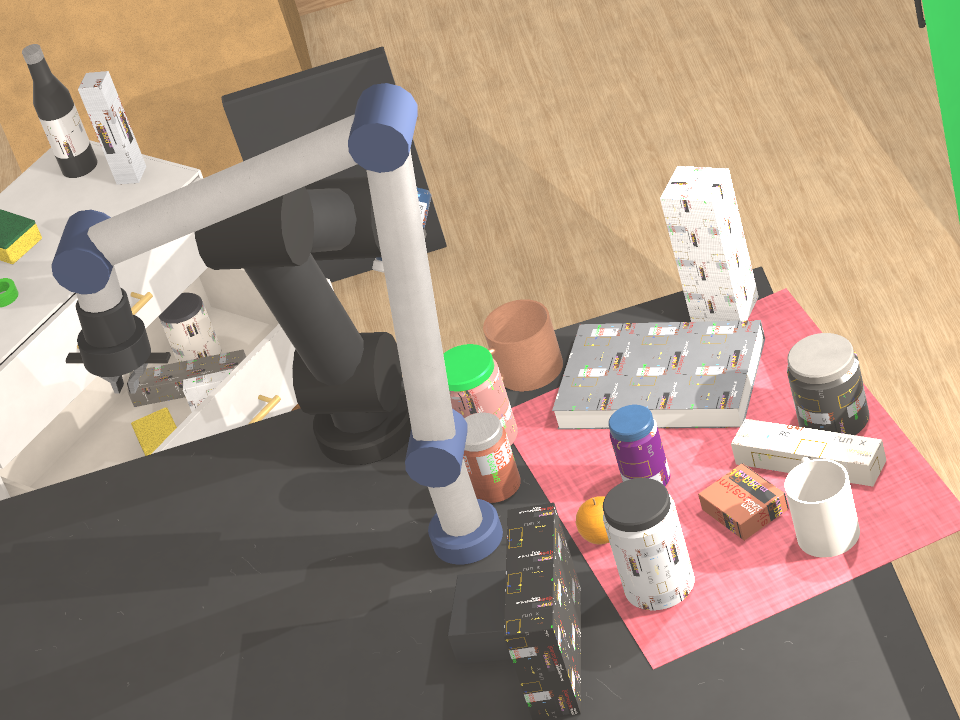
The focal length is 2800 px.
Q: How far away from the viewer does the jar @ (647, 544) sit? No need to be exact.
A: 329 centimetres
Q: For this image, determine the depth of the box @ (808, 443). No need to be exact.
A: 347 centimetres
Q: So how far away from us is pixel (500, 654) in this picture? No need to be exact.
A: 336 centimetres
Q: Find the depth of pixel (791, 266). No need to be exact.
A: 506 centimetres
Q: Of the two, pixel (676, 383) and pixel (939, 331), which is closest to the camera?
A: Pixel (676, 383)
Q: What's the distance to pixel (109, 369) from the camera position? No need to be exact.
A: 336 centimetres
